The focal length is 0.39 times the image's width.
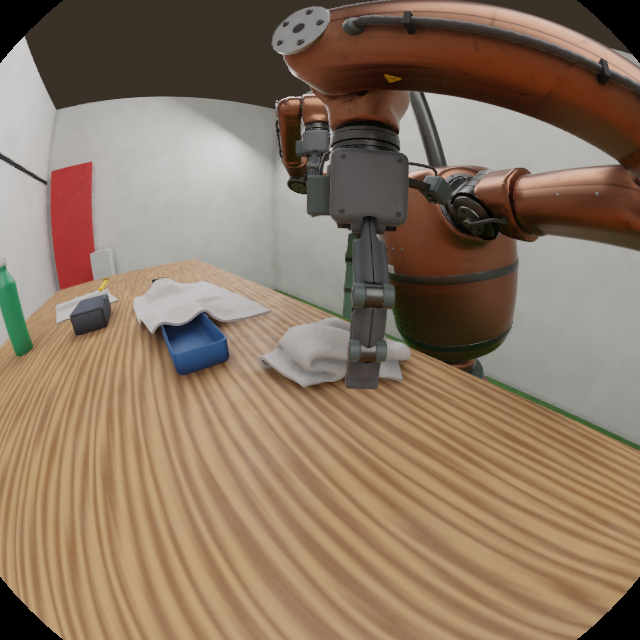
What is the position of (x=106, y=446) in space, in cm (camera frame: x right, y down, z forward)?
(-21.4, 12.7, 15.9)

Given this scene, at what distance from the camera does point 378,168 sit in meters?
0.152

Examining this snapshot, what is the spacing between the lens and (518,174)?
22.8 centimetres

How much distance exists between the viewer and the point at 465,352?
0.527 metres

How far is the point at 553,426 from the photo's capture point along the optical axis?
0.181 meters

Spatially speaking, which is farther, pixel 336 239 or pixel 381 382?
pixel 336 239

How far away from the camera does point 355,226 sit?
175 mm

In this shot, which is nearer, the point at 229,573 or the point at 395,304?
the point at 229,573

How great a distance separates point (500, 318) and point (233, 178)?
9.758 ft

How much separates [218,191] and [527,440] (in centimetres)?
308.7

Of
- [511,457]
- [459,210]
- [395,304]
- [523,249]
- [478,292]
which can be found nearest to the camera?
[511,457]

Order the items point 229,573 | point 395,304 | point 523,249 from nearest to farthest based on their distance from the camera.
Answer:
point 229,573 < point 395,304 < point 523,249

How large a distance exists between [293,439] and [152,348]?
0.296 m

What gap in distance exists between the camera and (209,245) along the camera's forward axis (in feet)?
8.463

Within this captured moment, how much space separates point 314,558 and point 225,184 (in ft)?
10.178

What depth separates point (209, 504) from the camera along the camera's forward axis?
5.37 inches

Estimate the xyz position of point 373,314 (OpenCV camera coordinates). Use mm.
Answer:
(33, -3, 151)

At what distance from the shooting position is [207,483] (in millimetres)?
154

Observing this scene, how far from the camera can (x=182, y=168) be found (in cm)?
203.9

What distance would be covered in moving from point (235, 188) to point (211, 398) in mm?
2950

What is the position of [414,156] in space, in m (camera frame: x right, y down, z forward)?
(0.701, -1.214, 1.465)

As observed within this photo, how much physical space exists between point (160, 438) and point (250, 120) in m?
3.394

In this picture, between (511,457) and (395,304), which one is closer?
(511,457)
